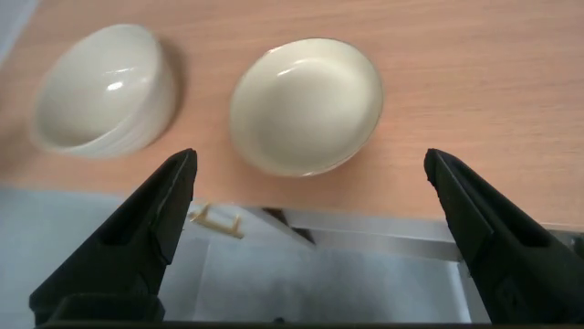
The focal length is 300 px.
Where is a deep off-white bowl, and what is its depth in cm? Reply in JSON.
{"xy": [307, 100], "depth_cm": 28.9}
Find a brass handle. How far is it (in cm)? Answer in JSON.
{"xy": [197, 217], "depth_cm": 38.8}
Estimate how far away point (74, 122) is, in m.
0.315
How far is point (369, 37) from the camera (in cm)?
30.5
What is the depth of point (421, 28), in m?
0.294
